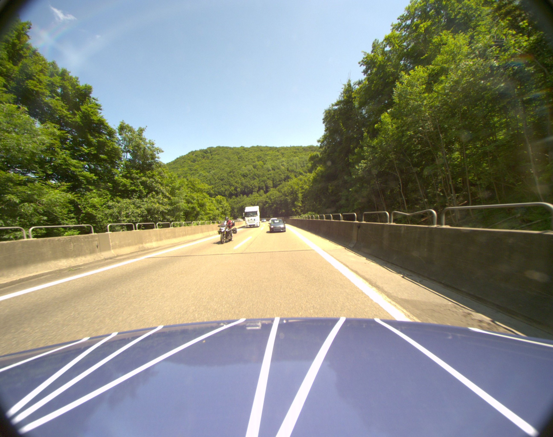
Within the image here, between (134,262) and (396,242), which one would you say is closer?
(396,242)

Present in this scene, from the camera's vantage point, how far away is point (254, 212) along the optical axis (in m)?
37.7

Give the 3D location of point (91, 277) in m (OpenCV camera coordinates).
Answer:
(-6.05, 1.85, 6.31)

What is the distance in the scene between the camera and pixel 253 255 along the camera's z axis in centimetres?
876

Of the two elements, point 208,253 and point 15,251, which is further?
point 208,253

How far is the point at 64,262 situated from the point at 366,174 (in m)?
33.2

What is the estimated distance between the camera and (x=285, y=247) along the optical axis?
37.2ft

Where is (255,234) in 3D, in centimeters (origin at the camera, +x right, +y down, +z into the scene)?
(-240, 144, 2065)

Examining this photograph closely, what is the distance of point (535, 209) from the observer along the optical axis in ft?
52.6

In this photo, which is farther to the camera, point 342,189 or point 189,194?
point 342,189

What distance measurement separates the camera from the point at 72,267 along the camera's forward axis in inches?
281

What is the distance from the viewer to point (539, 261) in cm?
255

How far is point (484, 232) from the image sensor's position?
17.5 metres

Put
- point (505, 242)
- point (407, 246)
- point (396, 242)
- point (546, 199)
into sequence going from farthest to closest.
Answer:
1. point (546, 199)
2. point (505, 242)
3. point (396, 242)
4. point (407, 246)

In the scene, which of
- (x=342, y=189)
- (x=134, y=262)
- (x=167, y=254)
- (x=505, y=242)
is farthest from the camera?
(x=342, y=189)

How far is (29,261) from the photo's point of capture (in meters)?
6.03

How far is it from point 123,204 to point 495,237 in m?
32.0

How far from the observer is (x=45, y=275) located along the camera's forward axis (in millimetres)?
6301

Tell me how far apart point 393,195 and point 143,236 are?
128ft

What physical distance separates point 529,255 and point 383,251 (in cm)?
359

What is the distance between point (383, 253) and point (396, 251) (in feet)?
2.29

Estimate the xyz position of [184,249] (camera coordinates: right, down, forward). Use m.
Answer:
(-5.71, 1.78, 11.97)

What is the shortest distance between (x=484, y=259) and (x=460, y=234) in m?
22.5
